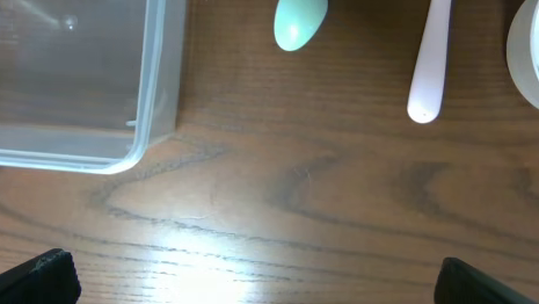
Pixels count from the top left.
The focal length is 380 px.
Operator: In the tool frame, what's the up-or-down component of the offset to the container at pixel column 34, row 28 from the tool axis, in mm?
Robot: I'd say 36 millimetres up.
Operator: In gripper-forward terms, how far away is the container at pixel column 34, row 28 from the tips, in mm?
Robot: That'd be 219 millimetres.
Operator: What is the lateral distance, with direction, from the gripper tips to the container at pixel column 34, row 28, in mm?
Robot: It comes to 164 millimetres to the left.
